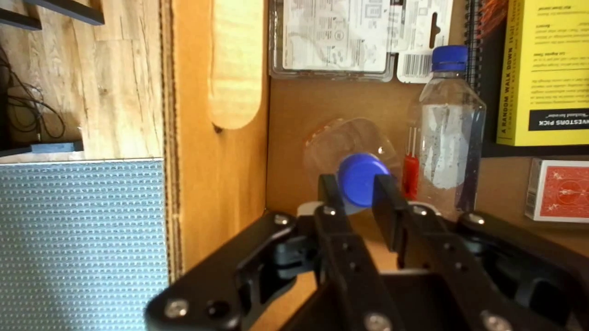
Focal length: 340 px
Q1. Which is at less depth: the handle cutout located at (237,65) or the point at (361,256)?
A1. the point at (361,256)

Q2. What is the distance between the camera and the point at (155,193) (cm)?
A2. about 128.5 cm

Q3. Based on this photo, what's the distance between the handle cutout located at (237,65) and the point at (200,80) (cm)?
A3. about 3.1 cm

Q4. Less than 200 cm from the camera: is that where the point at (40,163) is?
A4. yep

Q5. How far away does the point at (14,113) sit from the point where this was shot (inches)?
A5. about 47.8 in

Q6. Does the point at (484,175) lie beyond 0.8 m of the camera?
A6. nope

